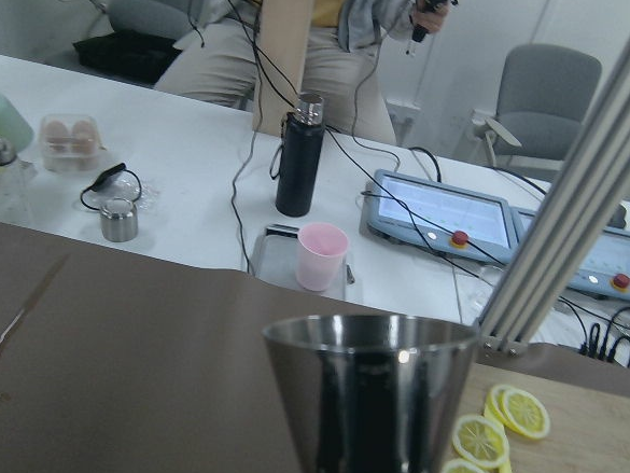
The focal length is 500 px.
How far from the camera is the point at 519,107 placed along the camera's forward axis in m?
1.993

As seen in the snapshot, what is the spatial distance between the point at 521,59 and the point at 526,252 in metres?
1.604

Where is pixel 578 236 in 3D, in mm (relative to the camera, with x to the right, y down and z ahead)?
(283, 0, 533)

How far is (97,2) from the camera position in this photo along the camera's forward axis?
217.8 centimetres

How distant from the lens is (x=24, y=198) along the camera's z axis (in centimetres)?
73.7

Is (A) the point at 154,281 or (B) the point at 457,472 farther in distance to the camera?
(A) the point at 154,281

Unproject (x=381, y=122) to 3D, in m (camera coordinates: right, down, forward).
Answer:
(0.182, -0.311, 1.363)

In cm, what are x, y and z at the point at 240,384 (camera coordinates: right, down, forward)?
(-8.0, 15.9, 53.8)

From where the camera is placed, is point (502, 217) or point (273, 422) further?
point (502, 217)

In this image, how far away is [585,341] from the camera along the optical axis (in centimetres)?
83.5

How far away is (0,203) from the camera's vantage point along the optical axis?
2.346 ft

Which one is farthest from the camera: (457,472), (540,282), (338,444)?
(540,282)

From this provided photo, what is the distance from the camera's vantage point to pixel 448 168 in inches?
48.44

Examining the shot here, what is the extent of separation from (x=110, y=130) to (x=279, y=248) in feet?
1.690

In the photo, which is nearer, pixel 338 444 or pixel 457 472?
pixel 338 444

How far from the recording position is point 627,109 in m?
0.449

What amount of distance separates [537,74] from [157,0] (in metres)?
1.603

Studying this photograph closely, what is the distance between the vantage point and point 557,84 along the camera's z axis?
196.5 cm

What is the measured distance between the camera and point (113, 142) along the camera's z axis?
1.045 meters

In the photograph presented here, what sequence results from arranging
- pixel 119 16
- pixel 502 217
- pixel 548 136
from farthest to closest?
pixel 119 16 > pixel 548 136 > pixel 502 217

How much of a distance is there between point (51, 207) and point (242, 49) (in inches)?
30.36

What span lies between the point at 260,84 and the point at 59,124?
418 mm

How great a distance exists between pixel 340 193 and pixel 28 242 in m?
0.602
